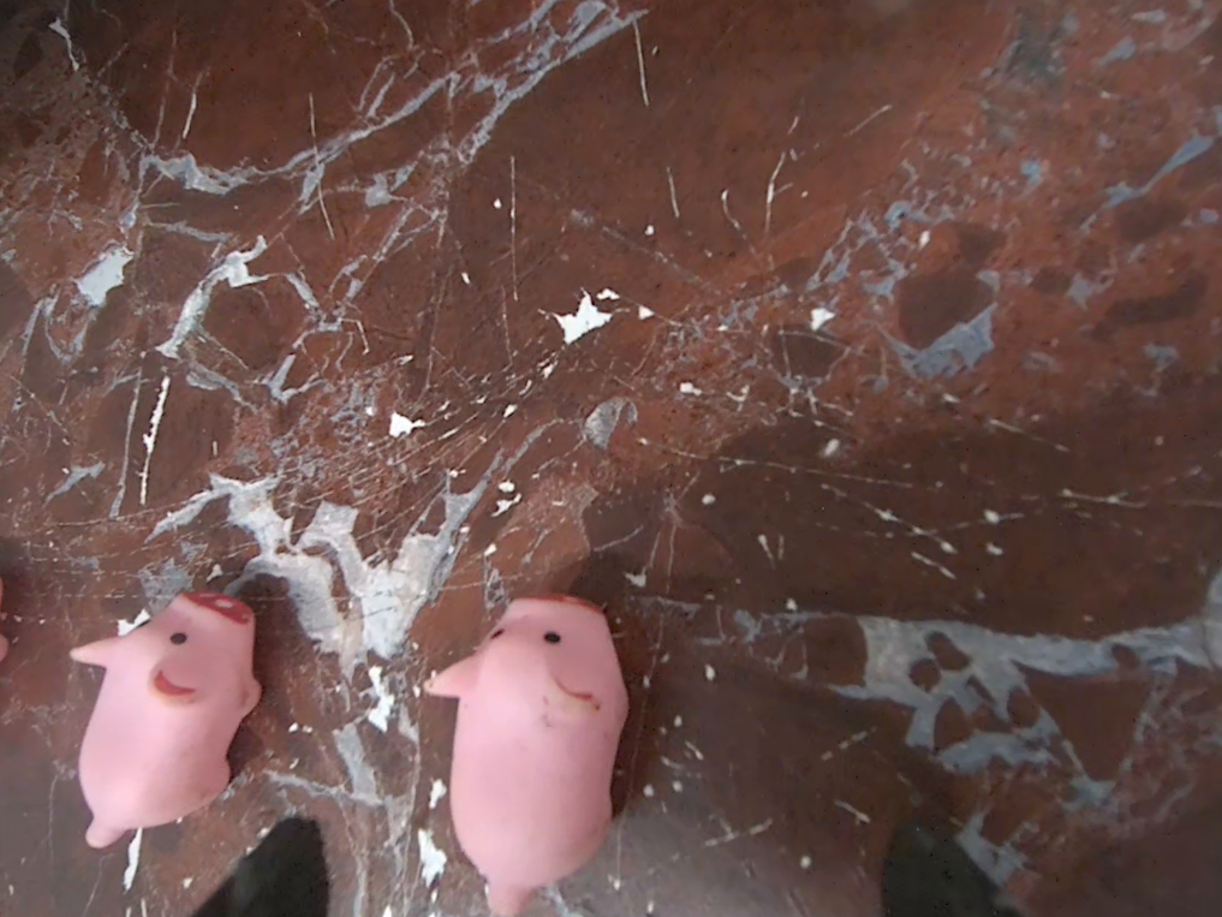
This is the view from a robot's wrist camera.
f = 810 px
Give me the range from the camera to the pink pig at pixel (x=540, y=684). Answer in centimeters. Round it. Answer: 14 cm.
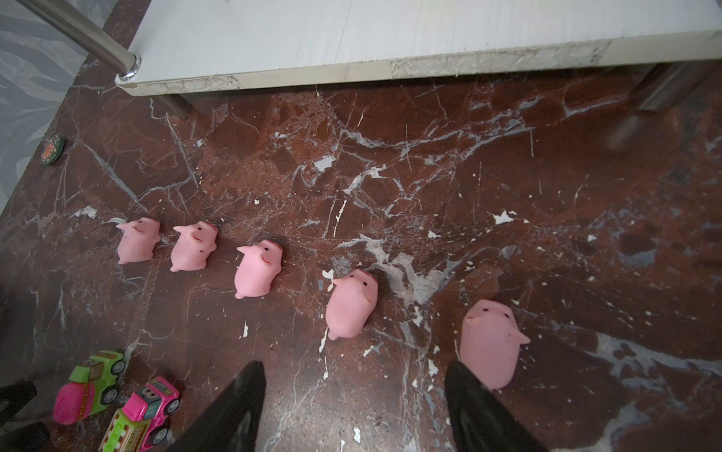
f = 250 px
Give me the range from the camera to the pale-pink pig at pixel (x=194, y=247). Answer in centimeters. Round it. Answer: 24 cm.
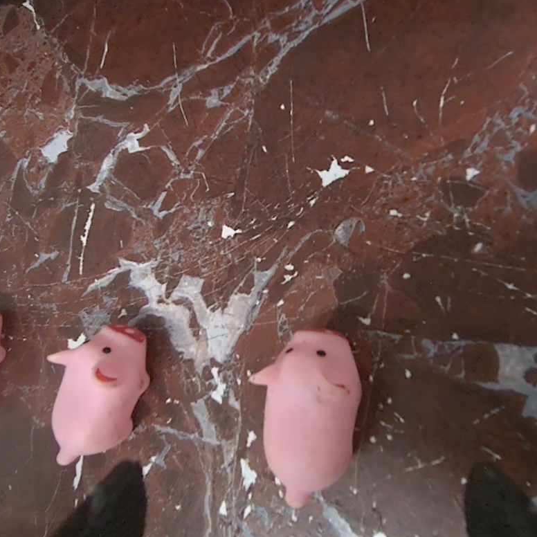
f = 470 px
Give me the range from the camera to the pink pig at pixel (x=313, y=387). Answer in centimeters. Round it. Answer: 15 cm.
